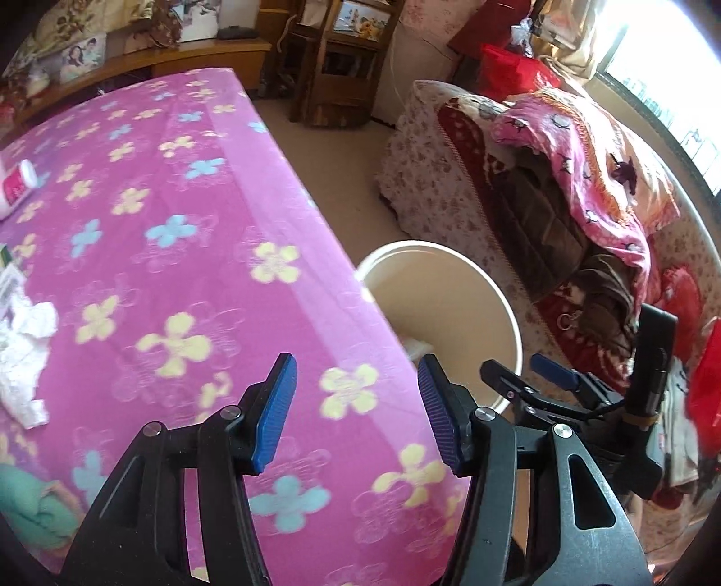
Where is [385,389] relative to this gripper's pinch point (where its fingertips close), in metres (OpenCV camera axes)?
(0.019, 0.028, 0.044)

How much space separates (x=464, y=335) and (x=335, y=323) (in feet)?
1.10

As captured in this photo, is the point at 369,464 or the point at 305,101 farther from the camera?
the point at 305,101

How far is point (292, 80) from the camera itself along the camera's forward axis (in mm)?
1158

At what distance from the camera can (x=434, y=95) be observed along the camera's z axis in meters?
0.59

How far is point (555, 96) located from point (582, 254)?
0.40 metres

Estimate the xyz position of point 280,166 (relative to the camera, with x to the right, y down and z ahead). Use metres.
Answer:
(-0.081, -0.136, 0.264)

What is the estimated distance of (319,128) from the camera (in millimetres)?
1197

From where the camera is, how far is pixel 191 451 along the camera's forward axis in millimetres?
62

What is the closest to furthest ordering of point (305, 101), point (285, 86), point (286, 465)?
point (286, 465), point (305, 101), point (285, 86)

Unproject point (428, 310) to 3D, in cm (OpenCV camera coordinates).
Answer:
(12.8, 2.9, 48.4)

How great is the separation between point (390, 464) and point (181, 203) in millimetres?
261

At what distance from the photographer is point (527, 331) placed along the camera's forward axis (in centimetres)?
57.0

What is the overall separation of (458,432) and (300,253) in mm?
175

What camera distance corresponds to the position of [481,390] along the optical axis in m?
0.37

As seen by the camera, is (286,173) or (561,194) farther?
(561,194)

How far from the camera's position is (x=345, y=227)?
87.7 centimetres

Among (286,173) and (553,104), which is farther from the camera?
(553,104)

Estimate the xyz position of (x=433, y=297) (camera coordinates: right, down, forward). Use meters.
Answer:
(0.130, 0.004, 0.460)

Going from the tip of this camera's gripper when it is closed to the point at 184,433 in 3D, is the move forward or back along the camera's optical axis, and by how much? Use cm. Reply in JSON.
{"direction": "back", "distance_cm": 6.3}

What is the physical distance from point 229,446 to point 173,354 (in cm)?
11.2

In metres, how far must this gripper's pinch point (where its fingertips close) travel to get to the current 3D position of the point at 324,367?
0.05

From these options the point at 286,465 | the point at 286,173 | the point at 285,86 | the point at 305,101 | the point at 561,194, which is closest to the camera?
the point at 286,465

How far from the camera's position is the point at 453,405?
8.1cm

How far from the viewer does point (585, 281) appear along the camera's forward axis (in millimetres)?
431

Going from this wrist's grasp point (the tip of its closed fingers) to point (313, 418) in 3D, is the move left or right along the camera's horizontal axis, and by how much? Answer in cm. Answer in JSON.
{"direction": "left", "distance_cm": 2.6}

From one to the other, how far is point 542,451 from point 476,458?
2.4cm
